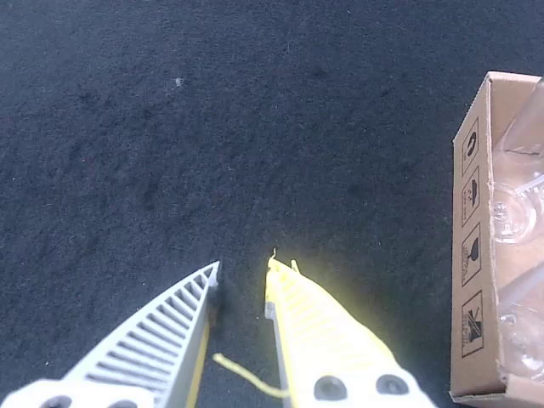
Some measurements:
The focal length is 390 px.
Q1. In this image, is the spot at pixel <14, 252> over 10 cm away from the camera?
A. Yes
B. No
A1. A

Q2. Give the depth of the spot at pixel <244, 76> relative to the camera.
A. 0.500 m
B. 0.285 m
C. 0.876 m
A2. B

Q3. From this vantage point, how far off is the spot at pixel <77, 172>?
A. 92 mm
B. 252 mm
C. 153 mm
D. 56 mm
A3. B

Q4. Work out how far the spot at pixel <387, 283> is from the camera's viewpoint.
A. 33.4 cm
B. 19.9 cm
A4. B

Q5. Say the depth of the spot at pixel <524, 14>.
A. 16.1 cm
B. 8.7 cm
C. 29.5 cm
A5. C

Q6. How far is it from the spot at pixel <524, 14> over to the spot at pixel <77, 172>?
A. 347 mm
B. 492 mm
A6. A

